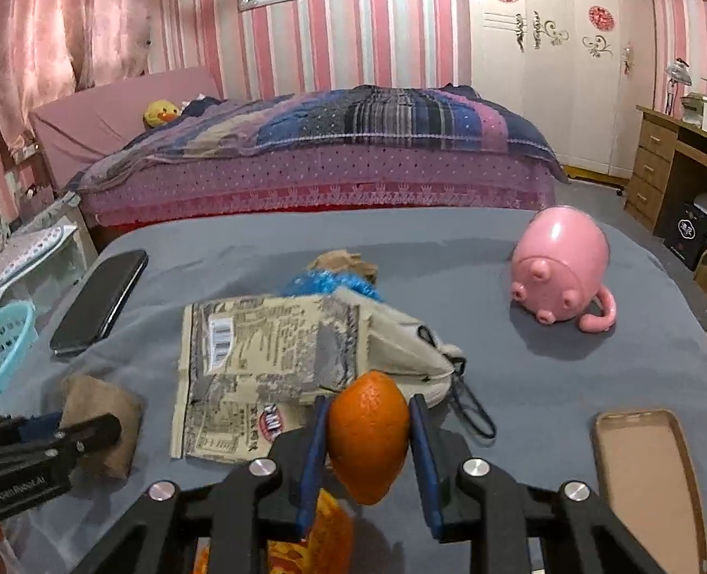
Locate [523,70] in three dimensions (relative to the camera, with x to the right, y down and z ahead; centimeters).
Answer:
(115.6, -155.9, 180.6)

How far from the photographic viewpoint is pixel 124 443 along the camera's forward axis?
160 millimetres

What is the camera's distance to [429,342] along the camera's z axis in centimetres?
18.6

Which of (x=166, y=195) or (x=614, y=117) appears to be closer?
(x=166, y=195)

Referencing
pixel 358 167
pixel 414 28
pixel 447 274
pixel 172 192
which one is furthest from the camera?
pixel 414 28

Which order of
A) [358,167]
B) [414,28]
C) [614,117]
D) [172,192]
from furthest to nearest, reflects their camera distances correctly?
[414,28]
[614,117]
[172,192]
[358,167]

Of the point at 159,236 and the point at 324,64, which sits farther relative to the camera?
the point at 324,64

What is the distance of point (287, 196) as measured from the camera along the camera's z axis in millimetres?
1169

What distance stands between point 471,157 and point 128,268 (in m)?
0.997

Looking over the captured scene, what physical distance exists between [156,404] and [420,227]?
0.281 meters

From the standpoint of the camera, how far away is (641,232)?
145.9 cm

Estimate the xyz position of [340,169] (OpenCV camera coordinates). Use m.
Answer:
(-0.045, -0.395, 1.089)

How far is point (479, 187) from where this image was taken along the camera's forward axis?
1.039 meters

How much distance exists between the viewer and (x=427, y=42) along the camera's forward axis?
7.524 ft

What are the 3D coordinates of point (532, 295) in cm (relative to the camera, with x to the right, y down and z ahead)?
(13.1, 0.4, 22.5)

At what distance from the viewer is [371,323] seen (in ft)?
0.585

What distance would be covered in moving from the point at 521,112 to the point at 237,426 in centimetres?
260.5

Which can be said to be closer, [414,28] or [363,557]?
[363,557]

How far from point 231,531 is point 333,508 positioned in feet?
0.313

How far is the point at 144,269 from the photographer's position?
33.5 cm

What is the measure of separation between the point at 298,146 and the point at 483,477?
3.753 feet

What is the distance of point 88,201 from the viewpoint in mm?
1240

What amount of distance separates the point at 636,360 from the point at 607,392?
0.052m
